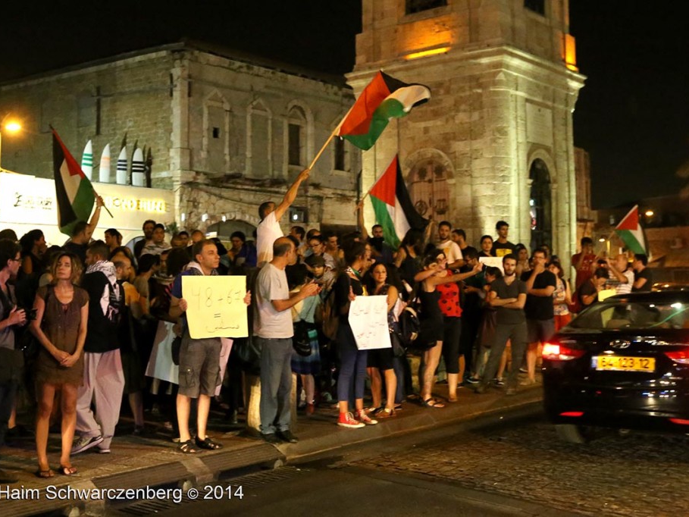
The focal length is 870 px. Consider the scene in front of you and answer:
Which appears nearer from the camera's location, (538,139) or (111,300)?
(111,300)

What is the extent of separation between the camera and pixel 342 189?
43195mm

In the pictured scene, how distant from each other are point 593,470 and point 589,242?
7.91 m

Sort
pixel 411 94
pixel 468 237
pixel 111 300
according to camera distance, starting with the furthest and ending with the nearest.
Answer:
pixel 468 237, pixel 411 94, pixel 111 300

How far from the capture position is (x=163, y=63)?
3569cm

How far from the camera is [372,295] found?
9918mm

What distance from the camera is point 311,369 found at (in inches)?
400

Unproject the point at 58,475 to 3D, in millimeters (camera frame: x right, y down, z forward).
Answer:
(-2358, 1792, 7219)

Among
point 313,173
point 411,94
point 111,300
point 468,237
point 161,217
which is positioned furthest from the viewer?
point 313,173

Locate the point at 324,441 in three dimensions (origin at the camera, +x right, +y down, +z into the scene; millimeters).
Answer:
(-205, 1912, 9090)

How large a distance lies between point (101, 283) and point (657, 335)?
5.04m

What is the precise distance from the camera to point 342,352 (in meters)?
9.55

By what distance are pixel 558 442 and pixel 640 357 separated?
1.62 meters

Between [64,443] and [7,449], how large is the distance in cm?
136

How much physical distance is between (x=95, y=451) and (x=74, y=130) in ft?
108

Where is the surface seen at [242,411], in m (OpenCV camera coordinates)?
(-1.26, 1.89, 10.79)

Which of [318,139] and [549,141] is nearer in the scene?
[549,141]

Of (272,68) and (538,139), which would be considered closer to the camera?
(538,139)

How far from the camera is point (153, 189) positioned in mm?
34282

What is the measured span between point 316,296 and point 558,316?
5996 millimetres

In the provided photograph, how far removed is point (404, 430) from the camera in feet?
32.8

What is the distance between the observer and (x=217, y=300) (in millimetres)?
8176

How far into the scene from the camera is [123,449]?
327 inches
